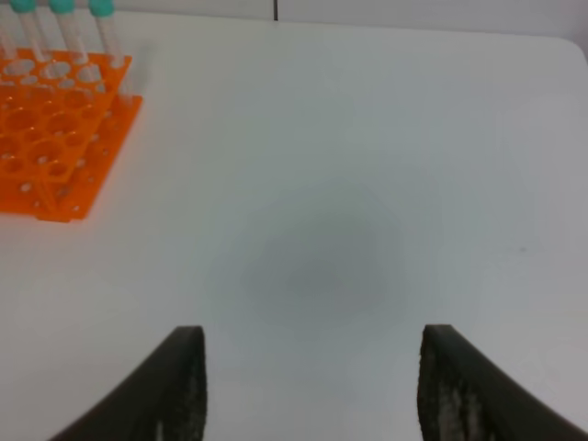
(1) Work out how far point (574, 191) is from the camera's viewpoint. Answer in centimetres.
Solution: 48.0 cm
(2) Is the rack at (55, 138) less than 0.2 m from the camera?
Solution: no
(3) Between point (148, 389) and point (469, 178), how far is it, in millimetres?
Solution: 438 mm
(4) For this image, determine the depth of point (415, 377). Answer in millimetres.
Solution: 372 mm
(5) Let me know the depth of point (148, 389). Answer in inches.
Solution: 3.5 in
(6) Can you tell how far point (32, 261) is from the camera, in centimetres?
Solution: 42.6 cm
